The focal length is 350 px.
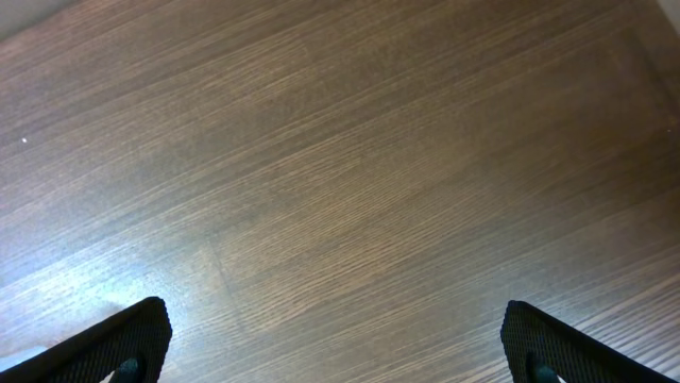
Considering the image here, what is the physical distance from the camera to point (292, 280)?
0.33 m

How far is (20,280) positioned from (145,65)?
0.25 meters

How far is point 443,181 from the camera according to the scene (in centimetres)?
32.3

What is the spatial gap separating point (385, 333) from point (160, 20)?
14.93 inches

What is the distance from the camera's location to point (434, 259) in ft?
1.05

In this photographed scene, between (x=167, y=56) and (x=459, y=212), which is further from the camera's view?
(x=167, y=56)

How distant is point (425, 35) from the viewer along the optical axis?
1.092 feet

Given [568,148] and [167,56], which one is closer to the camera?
[568,148]

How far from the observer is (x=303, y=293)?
324 millimetres

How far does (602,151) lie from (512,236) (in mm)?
116

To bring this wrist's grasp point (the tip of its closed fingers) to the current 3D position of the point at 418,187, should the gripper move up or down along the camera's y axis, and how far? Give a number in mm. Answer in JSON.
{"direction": "up", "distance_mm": 37}

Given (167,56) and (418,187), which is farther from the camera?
(167,56)

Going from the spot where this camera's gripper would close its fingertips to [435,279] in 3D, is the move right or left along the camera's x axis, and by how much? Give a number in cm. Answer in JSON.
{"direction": "right", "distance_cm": 9.1}

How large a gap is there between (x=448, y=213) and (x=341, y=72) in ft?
0.55

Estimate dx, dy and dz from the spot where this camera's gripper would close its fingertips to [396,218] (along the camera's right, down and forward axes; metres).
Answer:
(0.056, -0.008, 0.229)

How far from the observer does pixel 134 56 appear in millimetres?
347

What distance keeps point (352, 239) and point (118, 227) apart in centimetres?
23.0

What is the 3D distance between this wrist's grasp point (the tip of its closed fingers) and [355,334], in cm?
24.6

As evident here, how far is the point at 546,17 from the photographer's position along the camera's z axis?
328 millimetres

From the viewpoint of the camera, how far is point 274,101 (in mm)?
337

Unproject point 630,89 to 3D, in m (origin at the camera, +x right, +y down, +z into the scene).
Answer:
(0.275, -0.094, 0.320)

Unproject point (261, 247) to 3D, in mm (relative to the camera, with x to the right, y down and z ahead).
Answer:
(-71, 54, 329)

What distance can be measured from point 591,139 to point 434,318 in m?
0.22

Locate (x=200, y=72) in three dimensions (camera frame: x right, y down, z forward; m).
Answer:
(-0.136, -0.117, 0.342)

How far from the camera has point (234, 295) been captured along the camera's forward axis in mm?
327
